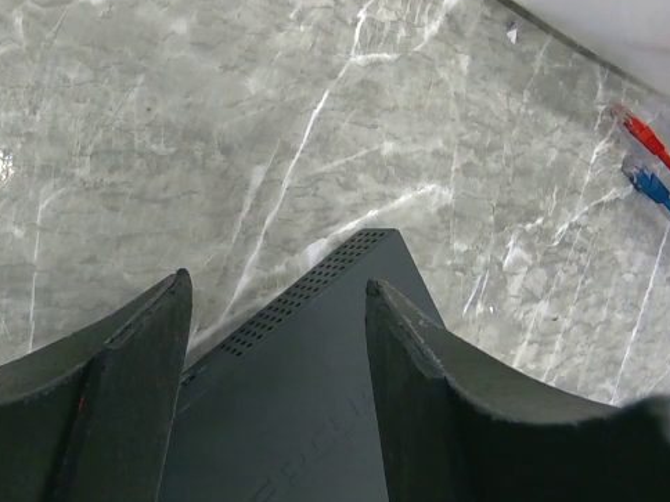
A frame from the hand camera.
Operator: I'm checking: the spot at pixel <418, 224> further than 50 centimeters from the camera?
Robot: no
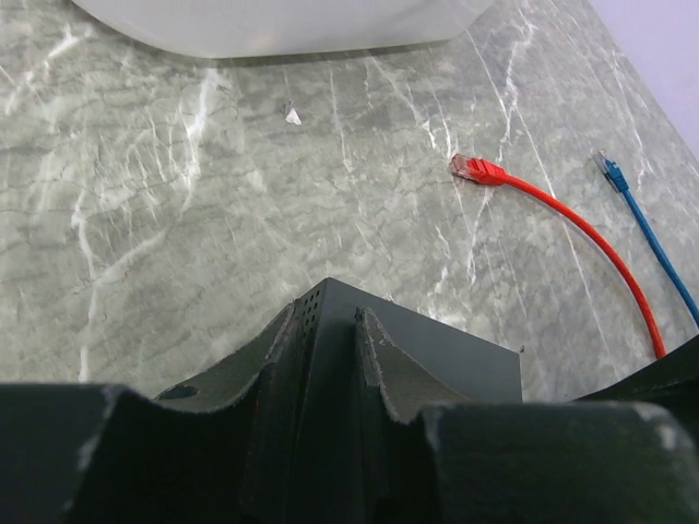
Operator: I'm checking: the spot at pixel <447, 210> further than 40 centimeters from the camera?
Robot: no
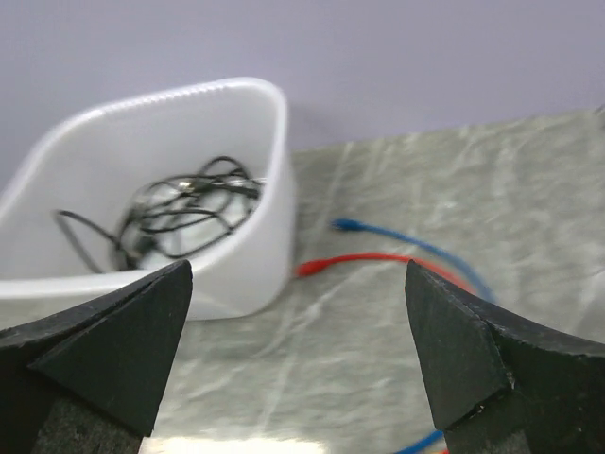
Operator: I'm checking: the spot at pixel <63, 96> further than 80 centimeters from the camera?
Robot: no
